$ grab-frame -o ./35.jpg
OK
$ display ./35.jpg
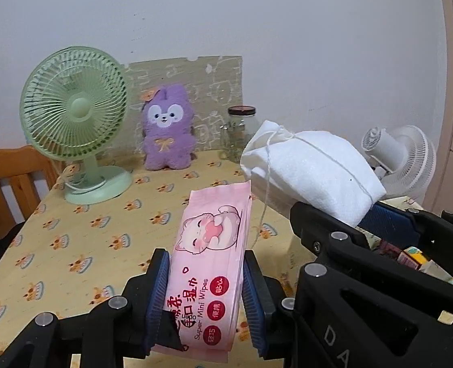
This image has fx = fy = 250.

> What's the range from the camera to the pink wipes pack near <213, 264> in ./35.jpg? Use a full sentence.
The image puts the pink wipes pack near <213, 264> in ./35.jpg at a depth of 10.5 cm.
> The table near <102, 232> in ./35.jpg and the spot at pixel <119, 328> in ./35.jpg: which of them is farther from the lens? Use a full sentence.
Of the table near <102, 232> in ./35.jpg and the spot at pixel <119, 328> in ./35.jpg, the one sitting further away is the table near <102, 232> in ./35.jpg.
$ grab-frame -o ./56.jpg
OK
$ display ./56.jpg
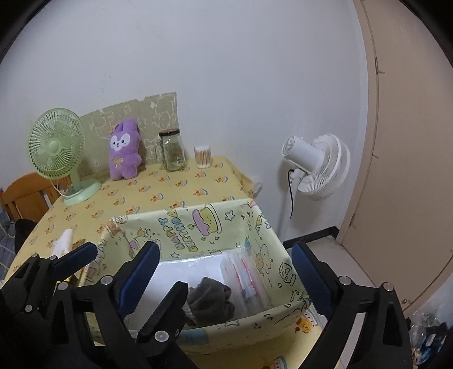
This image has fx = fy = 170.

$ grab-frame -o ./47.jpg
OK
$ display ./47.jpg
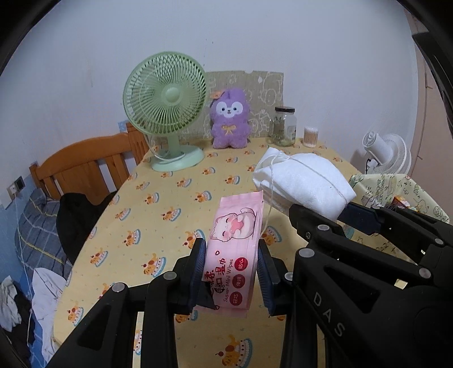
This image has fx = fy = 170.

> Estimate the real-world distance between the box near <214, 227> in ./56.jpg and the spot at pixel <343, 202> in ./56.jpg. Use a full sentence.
As the crow flies, the box near <214, 227> in ./56.jpg to the spot at pixel <343, 202> in ./56.jpg is 117.2 cm.
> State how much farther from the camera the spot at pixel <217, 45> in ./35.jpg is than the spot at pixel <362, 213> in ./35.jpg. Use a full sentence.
The depth of the spot at pixel <217, 45> in ./35.jpg minus the depth of the spot at pixel <362, 213> in ./35.jpg comes out to 50.3 cm.
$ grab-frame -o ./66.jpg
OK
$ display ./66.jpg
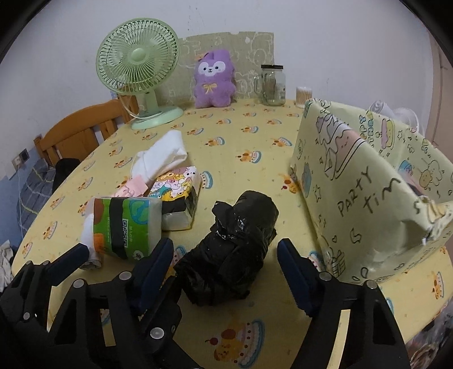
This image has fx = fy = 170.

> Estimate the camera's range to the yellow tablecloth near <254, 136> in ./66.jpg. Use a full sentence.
Seen from the camera, the yellow tablecloth near <254, 136> in ./66.jpg lies at a depth of 31.0 cm.
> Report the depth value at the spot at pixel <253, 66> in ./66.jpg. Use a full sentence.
In camera coordinates, the spot at pixel <253, 66> in ./66.jpg has a depth of 50.1 cm.
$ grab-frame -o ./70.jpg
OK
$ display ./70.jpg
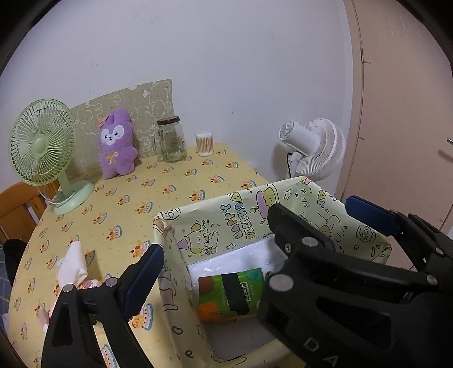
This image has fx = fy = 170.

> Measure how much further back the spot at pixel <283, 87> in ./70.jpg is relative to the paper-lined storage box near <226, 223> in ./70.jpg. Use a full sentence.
Relative to the camera, the spot at pixel <283, 87> in ./70.jpg is deeper than the paper-lined storage box near <226, 223> in ./70.jpg by 44.5 cm.
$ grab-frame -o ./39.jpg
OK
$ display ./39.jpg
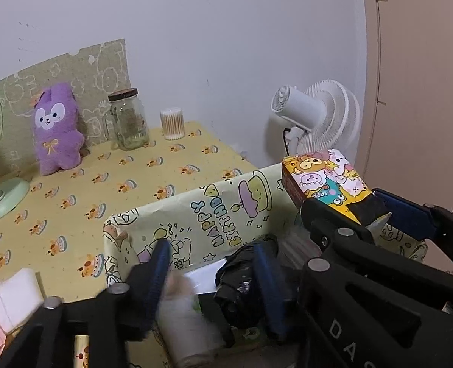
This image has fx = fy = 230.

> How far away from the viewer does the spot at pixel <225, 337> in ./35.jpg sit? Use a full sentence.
The camera's distance to the spot at pixel <225, 337> in ./35.jpg comes out to 8.6 cm.
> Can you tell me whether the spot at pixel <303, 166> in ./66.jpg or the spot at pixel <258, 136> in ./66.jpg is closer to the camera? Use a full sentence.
Of the spot at pixel <303, 166> in ./66.jpg and the spot at pixel <258, 136> in ./66.jpg, nearest the camera position is the spot at pixel <303, 166> in ./66.jpg.
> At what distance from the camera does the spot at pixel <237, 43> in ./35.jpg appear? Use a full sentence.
The distance between the lens and the spot at pixel <237, 43> in ./35.jpg is 62.3 cm.
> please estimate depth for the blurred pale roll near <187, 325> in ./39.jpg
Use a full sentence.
Along the camera's viewing axis, the blurred pale roll near <187, 325> in ./39.jpg is 13.3 cm out.
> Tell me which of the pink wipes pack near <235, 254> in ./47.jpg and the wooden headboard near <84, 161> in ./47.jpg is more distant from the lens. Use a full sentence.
Of the pink wipes pack near <235, 254> in ./47.jpg and the wooden headboard near <84, 161> in ./47.jpg, the camera is farther from the wooden headboard.
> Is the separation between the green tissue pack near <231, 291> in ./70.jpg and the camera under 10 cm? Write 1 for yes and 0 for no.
0
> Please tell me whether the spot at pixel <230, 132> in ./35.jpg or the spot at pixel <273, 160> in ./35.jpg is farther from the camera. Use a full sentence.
Of the two, the spot at pixel <230, 132> in ./35.jpg and the spot at pixel <273, 160> in ./35.jpg, the farther is the spot at pixel <230, 132> in ./35.jpg.
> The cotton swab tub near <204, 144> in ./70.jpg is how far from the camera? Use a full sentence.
In camera coordinates, the cotton swab tub near <204, 144> in ./70.jpg has a depth of 53.9 cm.
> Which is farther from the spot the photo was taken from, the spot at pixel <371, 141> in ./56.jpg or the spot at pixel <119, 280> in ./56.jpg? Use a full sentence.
Depth comparison of the spot at pixel <371, 141> in ./56.jpg and the spot at pixel <119, 280> in ./56.jpg: the farther is the spot at pixel <371, 141> in ./56.jpg.
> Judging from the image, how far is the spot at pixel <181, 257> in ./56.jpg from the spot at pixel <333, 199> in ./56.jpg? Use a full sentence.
Taking depth into account, the spot at pixel <181, 257> in ./56.jpg and the spot at pixel <333, 199> in ./56.jpg are 109.0 cm apart.
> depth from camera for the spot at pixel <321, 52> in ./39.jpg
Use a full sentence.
The estimated depth of the spot at pixel <321, 52> in ./39.jpg from the camera is 77.6 cm.
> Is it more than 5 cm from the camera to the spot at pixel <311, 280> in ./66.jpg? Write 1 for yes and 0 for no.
1
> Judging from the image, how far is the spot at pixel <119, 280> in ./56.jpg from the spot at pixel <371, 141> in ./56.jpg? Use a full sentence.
The distance separating the spot at pixel <119, 280> in ./56.jpg and the spot at pixel <371, 141> in ./56.jpg is roughly 117.6 cm.
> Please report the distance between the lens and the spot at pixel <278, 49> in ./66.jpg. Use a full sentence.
The distance from the camera to the spot at pixel <278, 49> in ./66.jpg is 44.4 cm.
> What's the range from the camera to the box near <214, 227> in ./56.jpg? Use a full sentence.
The distance from the camera to the box near <214, 227> in ./56.jpg is 22.6 cm.
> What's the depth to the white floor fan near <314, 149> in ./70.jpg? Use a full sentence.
The white floor fan near <314, 149> in ./70.jpg lies at roughly 62.7 cm from the camera.
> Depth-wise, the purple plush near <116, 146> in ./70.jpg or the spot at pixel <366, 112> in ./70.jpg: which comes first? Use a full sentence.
Between the purple plush near <116, 146> in ./70.jpg and the spot at pixel <366, 112> in ./70.jpg, the one that comes first in depth is the purple plush near <116, 146> in ./70.jpg.
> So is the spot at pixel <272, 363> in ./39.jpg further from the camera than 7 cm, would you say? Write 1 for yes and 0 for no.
1
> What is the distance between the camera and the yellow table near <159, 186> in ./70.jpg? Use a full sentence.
Seen from the camera, the yellow table near <159, 186> in ./70.jpg lies at a depth of 41.1 cm.
